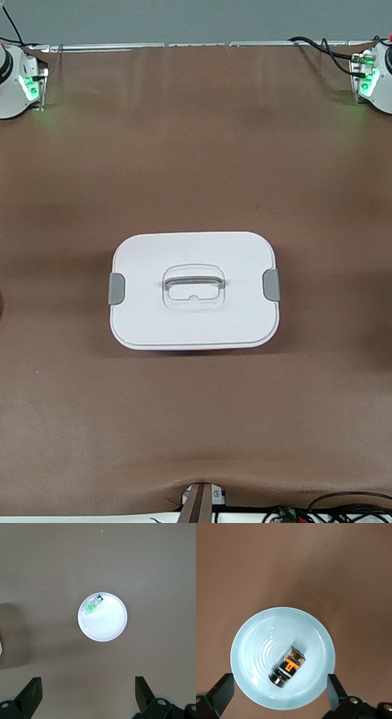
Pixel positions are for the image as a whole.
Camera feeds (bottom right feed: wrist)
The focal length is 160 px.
How far left or right of the fingertips is the blue plate at <246, 645> (cm)? No need to be exact.
left by 7 cm

How far is the orange switch at <287, 668> from me, looking through this camera (cm)? No need to be exact.
26 cm

how far in front of the tool tip is the blue plate at <246, 645>, along the approach
I need it in cm. No need to be exact.
13 cm

